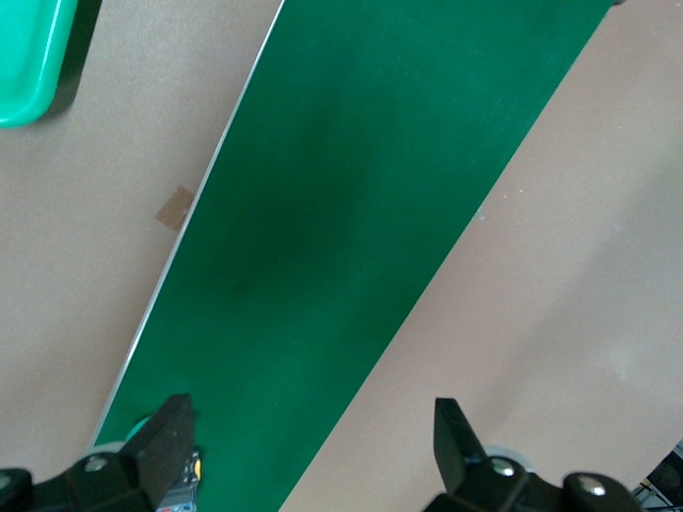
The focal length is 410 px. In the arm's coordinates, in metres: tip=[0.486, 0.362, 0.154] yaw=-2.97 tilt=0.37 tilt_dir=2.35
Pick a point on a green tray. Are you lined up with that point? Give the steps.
Green tray: at (34, 26)
Where the gripper would land: (290, 298)
Error right in the picture: about -0.118 m
Error up in the picture: about 0.145 m
Picture right, in the arm's axes = (cos(yaw), sin(yaw)) = (cos(-2.97), sin(-2.97)) = (-0.985, -0.171)
Picture up, in the arm's axes = (-sin(yaw), cos(yaw)) = (0.171, -0.985)
Move = error right * picture right + error up * picture up = -0.118 * (-0.985, -0.171) + 0.145 * (0.171, -0.985) = (0.141, -0.123) m
Target = tip + move = (0.486, 0.362) + (0.141, -0.123) = (0.627, 0.239) m
Distance to move = sqrt(0.141^2 + (-0.123)^2) = 0.187 m
Lined up (within 0.02 m)? 0.187 >= 0.02, so no
